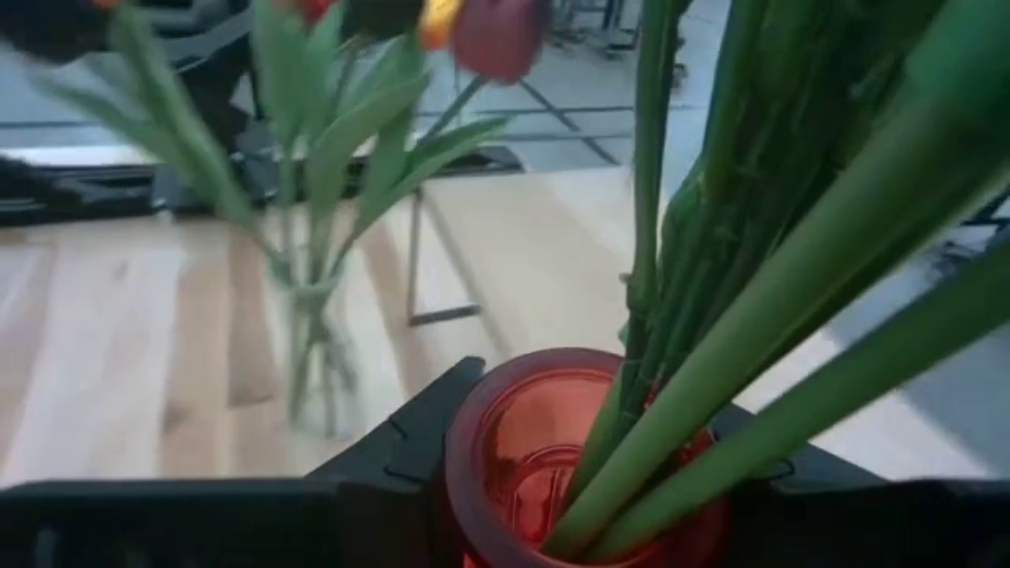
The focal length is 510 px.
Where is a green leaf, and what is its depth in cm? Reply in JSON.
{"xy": [450, 144], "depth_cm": 25.1}
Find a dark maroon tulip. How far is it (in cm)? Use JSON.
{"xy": [499, 32], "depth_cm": 19.6}
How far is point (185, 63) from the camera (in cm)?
47.7
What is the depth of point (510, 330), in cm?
27.9
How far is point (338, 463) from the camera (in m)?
0.06
